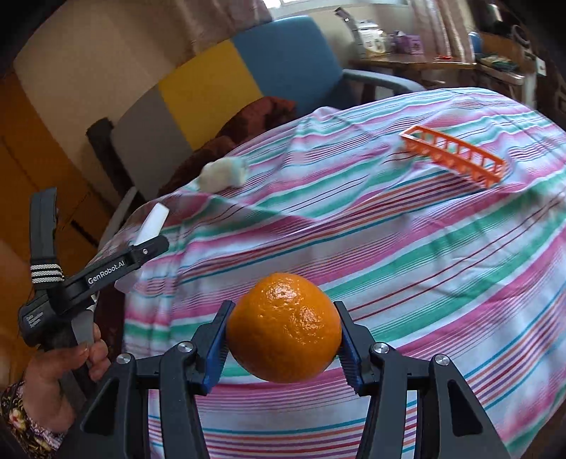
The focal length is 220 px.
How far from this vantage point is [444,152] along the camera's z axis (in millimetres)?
173

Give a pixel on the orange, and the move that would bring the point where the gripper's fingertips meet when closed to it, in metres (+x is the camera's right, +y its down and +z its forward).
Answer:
[283,326], offset (-0.001, -0.006, -0.049)

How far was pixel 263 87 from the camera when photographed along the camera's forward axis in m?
0.698

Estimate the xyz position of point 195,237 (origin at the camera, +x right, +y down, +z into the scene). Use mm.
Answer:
(-115, -14, 273)

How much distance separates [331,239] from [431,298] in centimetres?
9.9

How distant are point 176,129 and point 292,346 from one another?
0.992 metres

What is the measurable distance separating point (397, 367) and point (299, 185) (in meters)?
0.233

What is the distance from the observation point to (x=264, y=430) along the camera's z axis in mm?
108

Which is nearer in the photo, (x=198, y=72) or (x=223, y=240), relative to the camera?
(x=223, y=240)

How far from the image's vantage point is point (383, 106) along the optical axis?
329 mm

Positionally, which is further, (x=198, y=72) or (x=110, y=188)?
(x=110, y=188)

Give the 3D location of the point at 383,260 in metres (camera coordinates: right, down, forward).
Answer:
(0.080, 0.009, 0.158)

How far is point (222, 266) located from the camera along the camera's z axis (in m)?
0.211

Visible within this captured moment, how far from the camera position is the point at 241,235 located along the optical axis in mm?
234

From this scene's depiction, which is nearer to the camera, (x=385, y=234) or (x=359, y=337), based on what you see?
(x=359, y=337)

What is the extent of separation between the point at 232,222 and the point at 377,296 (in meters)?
0.178

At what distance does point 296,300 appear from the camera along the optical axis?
8.8cm

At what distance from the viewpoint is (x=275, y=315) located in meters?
0.083
